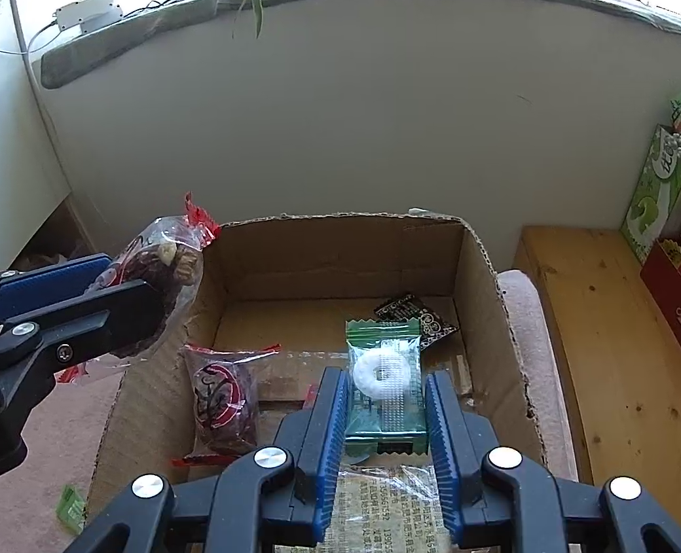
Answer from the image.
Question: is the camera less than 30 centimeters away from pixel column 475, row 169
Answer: no

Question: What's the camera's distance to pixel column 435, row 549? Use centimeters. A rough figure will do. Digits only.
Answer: 11

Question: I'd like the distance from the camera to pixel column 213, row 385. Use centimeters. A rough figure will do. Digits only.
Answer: 18

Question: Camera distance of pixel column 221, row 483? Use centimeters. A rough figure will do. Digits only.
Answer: 7

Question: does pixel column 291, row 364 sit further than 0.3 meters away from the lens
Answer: no

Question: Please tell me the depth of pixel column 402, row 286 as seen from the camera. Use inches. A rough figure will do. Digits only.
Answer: 10

